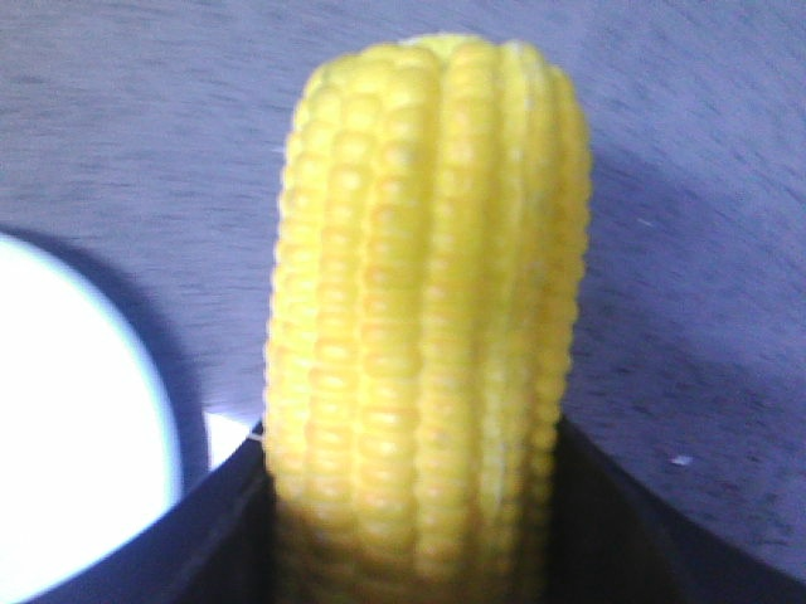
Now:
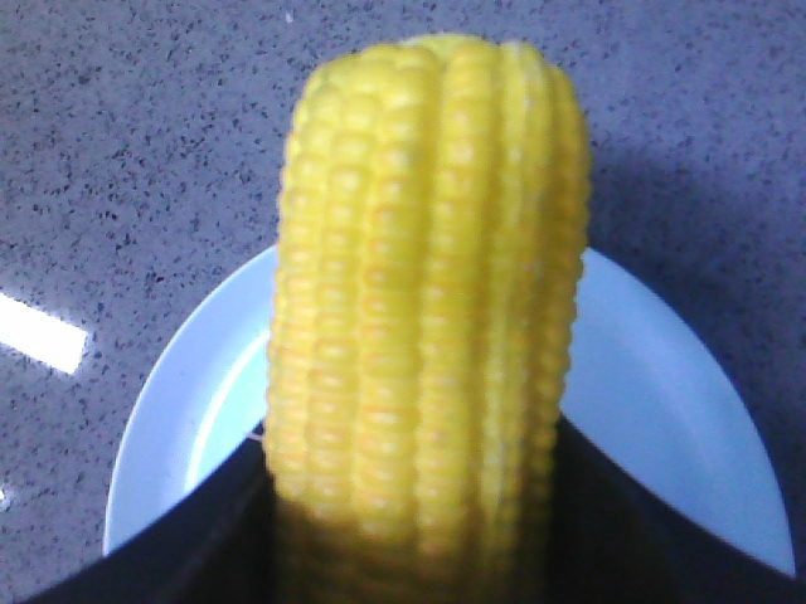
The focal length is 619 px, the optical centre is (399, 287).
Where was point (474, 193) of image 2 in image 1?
moved
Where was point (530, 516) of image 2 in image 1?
on the gripper
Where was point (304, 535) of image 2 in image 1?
on the gripper
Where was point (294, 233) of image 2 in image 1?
moved
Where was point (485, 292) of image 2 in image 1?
moved
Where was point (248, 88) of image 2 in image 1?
out of view
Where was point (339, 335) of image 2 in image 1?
moved
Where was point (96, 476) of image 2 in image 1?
out of view
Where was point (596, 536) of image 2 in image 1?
on the gripper
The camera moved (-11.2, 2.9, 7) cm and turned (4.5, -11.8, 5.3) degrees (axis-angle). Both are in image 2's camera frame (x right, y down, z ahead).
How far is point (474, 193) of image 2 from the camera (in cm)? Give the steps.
In image 1: it moved, so can't triangulate
Depth ≈ 8.3 cm
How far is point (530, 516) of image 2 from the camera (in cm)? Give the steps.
In image 1: it moves with the camera, so can't triangulate
Depth ≈ 7.8 cm
